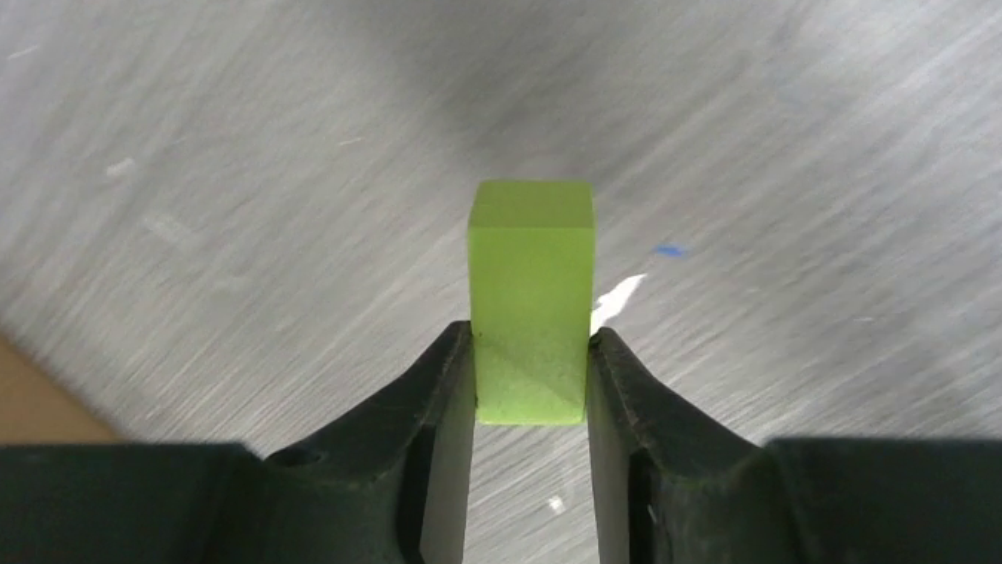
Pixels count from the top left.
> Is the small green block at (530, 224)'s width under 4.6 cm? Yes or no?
Yes.
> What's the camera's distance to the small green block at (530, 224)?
123 mm.
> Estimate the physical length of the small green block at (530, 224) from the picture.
53 mm.
